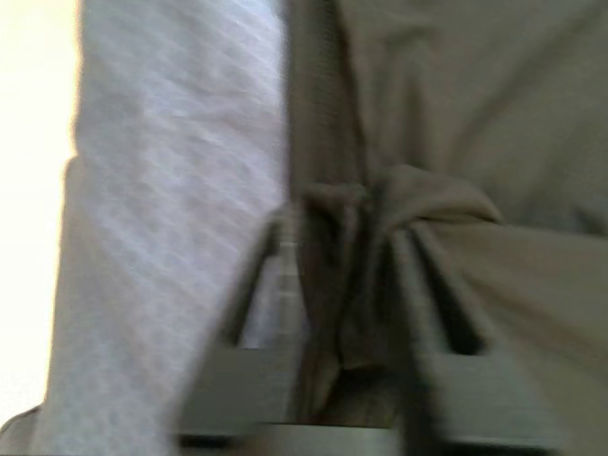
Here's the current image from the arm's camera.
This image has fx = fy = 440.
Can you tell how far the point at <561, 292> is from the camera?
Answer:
7.0 in
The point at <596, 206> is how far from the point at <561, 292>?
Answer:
1.8 in
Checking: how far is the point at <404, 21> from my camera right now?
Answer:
7.0 in
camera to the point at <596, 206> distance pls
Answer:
7.6 in
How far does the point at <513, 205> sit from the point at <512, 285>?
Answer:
1.3 in
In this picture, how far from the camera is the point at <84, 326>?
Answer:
6.9 in
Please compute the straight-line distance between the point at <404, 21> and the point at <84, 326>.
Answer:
7.1 in
